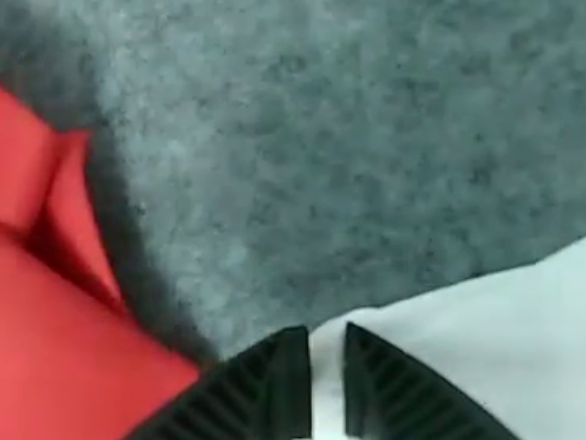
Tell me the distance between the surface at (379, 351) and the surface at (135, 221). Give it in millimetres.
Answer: Looks like 54mm.
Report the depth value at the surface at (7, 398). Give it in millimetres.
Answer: Approximately 125mm.
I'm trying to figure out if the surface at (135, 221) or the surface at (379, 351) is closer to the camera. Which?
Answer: The surface at (379, 351) is closer to the camera.
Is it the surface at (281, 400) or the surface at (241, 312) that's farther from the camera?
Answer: The surface at (241, 312) is further.
